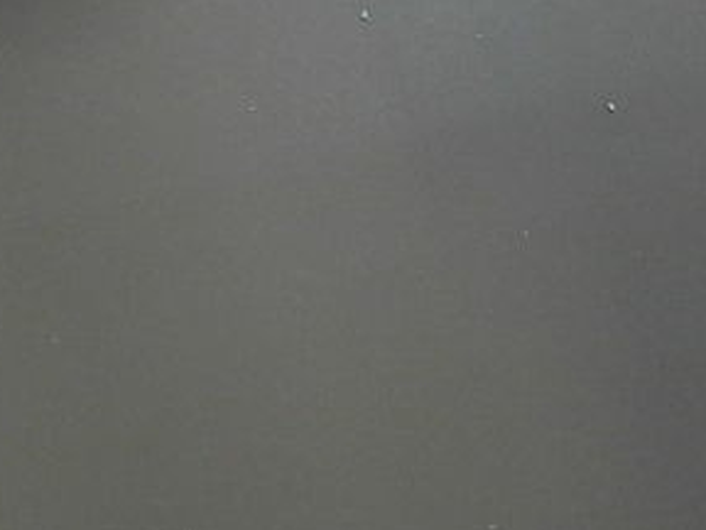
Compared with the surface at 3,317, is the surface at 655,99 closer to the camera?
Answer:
No.
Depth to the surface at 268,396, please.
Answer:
Looks like 41.9 cm.
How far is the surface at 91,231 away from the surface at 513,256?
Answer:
Estimated: 16.6 cm.
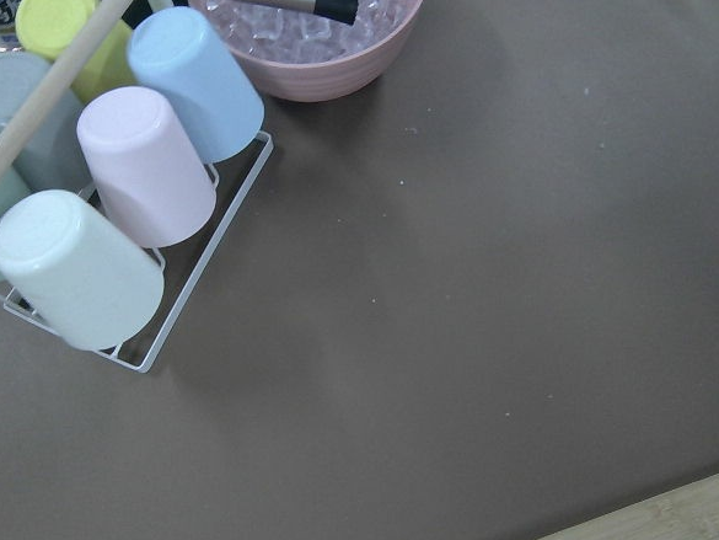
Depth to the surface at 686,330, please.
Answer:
Looks like 44.4 cm.
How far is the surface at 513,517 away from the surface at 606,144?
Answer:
Estimated: 32.1 cm.
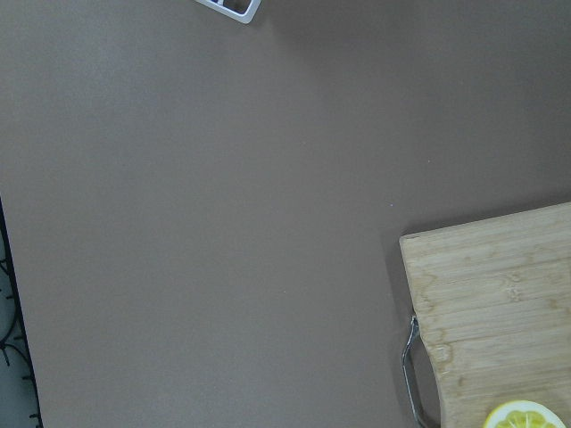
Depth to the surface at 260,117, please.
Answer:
Looks like 34.8 cm.
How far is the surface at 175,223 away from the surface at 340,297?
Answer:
Estimated: 15.4 cm.
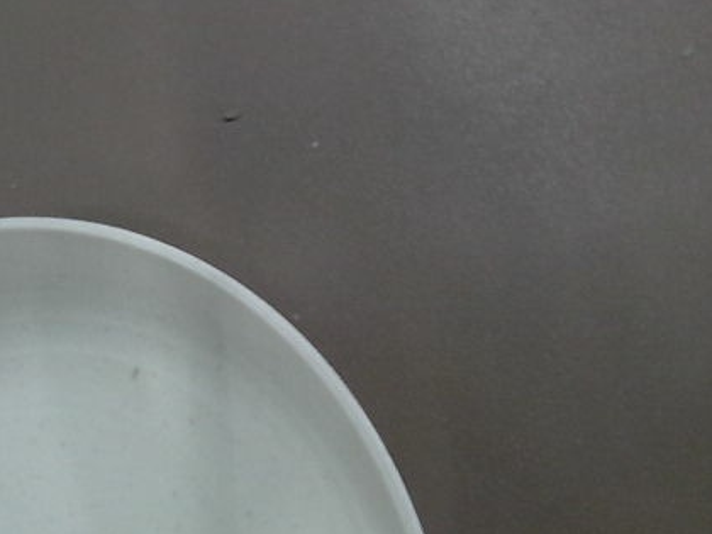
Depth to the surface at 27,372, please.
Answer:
Looks like 18.8 cm.
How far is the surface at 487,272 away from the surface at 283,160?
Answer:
Estimated: 5.7 cm.
